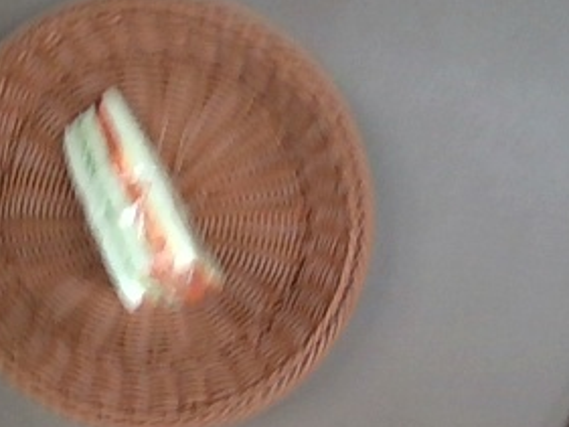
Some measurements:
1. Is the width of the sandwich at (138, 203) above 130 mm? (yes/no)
No.
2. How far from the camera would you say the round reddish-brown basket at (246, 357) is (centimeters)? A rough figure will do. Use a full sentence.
The distance from the camera to the round reddish-brown basket at (246, 357) is 57 cm.
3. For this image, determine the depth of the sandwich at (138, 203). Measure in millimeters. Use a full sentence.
The distance from the camera to the sandwich at (138, 203) is 467 mm.
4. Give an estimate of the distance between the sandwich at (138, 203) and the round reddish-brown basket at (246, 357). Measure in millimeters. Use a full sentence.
Measured point to point, the sandwich at (138, 203) and the round reddish-brown basket at (246, 357) are 157 mm apart.
